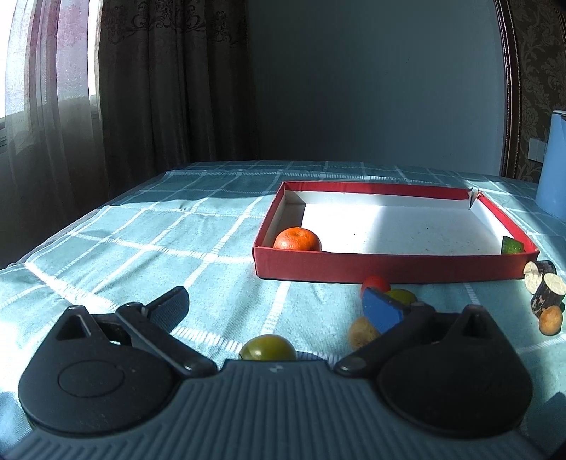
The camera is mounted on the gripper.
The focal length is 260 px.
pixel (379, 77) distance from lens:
0.987 metres.
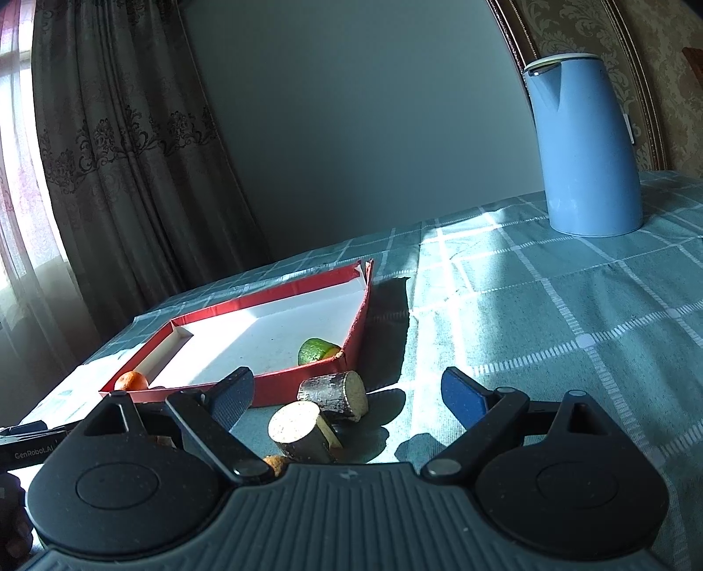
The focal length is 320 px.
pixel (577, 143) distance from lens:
0.287 metres.
